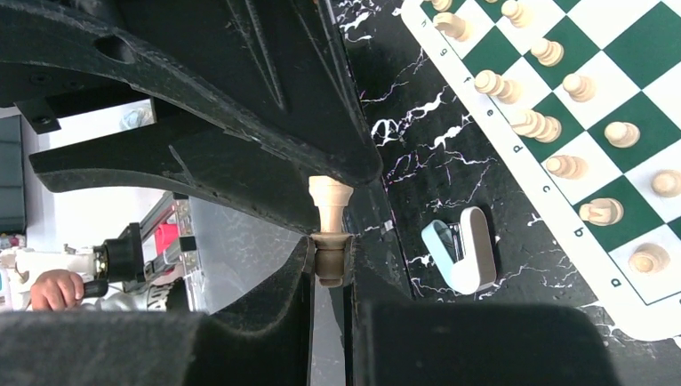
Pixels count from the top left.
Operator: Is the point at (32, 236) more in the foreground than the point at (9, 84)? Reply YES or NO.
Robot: NO
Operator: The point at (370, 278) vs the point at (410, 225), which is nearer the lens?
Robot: the point at (370, 278)
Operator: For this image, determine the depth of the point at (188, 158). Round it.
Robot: around 17cm
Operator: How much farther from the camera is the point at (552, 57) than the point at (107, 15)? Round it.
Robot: around 17cm
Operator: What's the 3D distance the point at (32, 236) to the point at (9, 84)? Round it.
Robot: around 227cm
